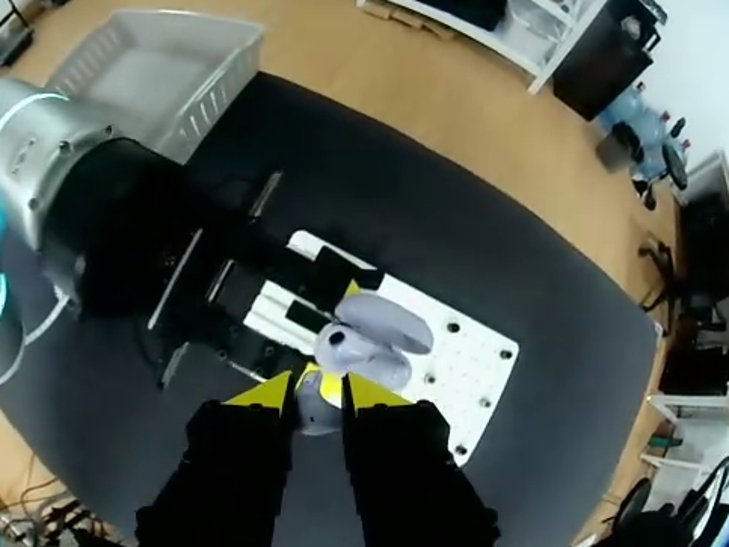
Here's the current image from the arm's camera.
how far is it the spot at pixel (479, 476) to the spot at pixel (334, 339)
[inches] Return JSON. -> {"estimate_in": 12.7}
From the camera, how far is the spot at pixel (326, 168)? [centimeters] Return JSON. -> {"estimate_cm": 35.9}
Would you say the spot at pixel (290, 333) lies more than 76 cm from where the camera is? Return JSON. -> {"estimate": false}
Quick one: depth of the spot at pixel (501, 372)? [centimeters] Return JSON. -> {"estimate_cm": 34.2}
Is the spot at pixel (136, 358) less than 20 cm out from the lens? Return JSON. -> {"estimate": false}
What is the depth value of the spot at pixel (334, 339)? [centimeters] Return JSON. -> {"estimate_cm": 14.7}
